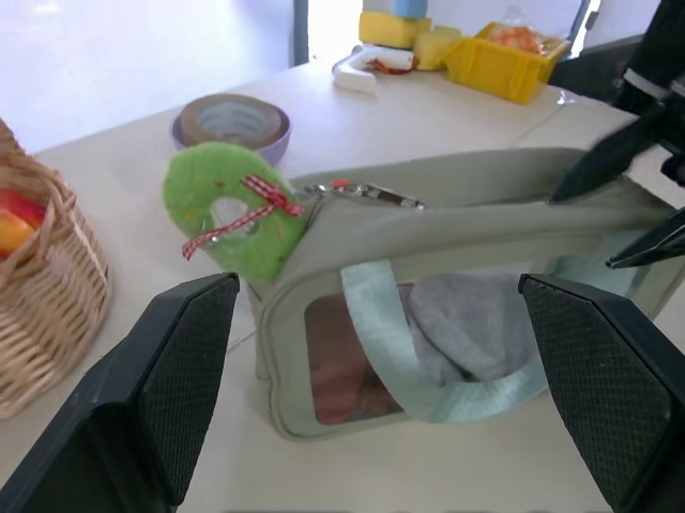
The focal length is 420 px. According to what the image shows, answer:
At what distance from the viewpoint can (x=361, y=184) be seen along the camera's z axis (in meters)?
0.220

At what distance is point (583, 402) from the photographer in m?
0.076

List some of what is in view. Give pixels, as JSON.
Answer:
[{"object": "thin chain", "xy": [359, 192]}]

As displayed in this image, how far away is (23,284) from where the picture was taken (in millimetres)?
247

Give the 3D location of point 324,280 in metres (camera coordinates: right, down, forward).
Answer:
(-0.008, 0.010, 0.195)

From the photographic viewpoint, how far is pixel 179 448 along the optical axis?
69mm

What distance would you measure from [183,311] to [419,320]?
217 millimetres

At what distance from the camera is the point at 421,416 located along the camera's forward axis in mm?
209

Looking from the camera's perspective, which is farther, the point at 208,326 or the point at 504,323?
the point at 504,323

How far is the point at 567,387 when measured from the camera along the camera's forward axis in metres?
0.082

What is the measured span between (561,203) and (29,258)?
31.3 cm

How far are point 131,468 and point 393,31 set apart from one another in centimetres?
83.0

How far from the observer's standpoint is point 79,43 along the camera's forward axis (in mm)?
682

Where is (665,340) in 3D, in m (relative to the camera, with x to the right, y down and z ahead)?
(0.052, 0.013, 0.067)

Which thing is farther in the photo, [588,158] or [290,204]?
[588,158]

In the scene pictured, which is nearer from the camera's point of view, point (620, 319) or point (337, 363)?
point (620, 319)

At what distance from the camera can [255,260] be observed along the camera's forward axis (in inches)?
7.94
